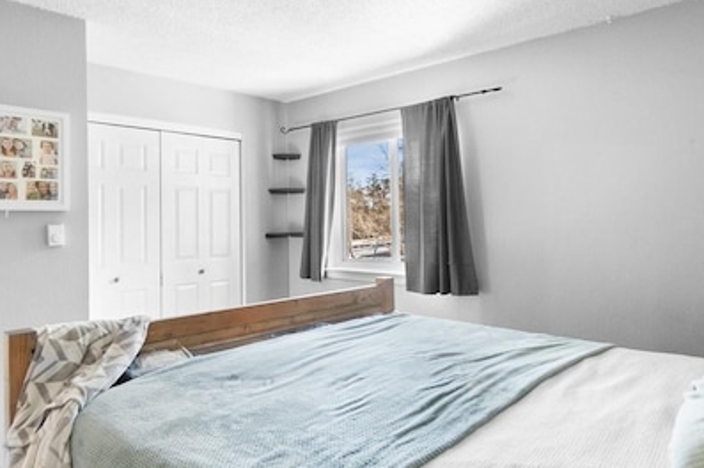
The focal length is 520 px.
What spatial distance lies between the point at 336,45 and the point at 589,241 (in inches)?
74.1

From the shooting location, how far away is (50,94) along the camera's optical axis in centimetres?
266

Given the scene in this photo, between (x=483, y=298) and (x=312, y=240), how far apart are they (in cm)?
147

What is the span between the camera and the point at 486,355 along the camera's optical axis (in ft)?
6.44

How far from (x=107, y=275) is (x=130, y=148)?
91 cm

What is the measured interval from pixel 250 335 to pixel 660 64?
2.46m

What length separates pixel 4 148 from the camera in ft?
8.12

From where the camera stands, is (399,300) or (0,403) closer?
(0,403)

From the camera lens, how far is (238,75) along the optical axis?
3788mm

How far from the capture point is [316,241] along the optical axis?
421 centimetres

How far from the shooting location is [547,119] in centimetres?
313

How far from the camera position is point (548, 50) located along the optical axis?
10.2ft

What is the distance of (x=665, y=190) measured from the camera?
275 centimetres

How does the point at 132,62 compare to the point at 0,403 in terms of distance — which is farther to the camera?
the point at 132,62

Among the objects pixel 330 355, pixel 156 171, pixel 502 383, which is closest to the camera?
pixel 502 383

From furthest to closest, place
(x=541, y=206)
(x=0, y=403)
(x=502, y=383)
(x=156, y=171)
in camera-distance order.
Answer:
(x=156, y=171), (x=541, y=206), (x=0, y=403), (x=502, y=383)

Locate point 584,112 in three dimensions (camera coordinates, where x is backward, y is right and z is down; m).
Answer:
(-3.00, 1.30, -0.68)

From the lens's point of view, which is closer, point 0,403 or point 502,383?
point 502,383

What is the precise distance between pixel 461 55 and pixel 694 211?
1.64 meters

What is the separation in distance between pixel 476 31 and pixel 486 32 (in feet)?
0.24

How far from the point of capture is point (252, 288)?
173 inches

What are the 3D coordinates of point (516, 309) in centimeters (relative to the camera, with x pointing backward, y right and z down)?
(-325, 101, 47)

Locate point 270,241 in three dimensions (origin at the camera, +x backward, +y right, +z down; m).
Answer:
(-4.56, -0.73, 0.07)
